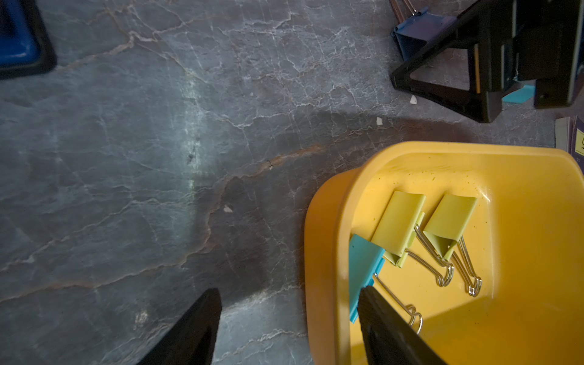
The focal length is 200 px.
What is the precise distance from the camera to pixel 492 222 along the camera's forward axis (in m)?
0.221

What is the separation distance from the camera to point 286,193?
14.8 cm

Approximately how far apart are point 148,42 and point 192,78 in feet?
0.099

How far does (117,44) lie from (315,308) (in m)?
0.185

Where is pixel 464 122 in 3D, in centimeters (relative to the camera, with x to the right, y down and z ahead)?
(19.0, -5.9, 22.2)

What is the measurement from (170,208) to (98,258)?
1.64 inches

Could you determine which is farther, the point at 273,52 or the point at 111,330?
the point at 273,52

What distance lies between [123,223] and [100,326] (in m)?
0.051

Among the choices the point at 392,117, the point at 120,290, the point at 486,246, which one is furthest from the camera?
the point at 486,246

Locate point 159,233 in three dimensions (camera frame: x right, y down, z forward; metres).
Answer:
(-0.077, 0.029, 0.120)

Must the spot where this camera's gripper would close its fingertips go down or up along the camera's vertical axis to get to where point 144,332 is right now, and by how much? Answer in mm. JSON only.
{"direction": "down", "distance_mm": 30}

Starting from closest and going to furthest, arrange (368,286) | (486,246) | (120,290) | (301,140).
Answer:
1. (368,286)
2. (120,290)
3. (301,140)
4. (486,246)

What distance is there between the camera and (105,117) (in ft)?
0.375

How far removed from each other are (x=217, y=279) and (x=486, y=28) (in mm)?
210

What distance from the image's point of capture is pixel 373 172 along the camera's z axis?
0.093 m

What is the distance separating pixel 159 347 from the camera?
62mm

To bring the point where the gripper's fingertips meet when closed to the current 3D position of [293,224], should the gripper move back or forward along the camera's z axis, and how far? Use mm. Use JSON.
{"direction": "forward", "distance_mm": 54}

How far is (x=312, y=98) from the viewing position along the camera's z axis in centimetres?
16.0

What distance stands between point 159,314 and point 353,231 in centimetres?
13.9

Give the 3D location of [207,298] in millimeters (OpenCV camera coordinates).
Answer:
(-34, 45, 84)

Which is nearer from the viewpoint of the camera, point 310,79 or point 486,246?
point 310,79

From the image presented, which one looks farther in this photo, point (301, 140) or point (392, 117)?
point (392, 117)

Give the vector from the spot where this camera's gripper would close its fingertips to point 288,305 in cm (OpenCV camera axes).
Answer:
(-0.1, 3.2, 4.9)

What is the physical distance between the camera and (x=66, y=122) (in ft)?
0.355

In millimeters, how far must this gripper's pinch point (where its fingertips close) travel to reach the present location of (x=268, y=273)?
49

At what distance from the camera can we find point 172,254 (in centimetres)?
12.2

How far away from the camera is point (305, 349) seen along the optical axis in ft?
0.481
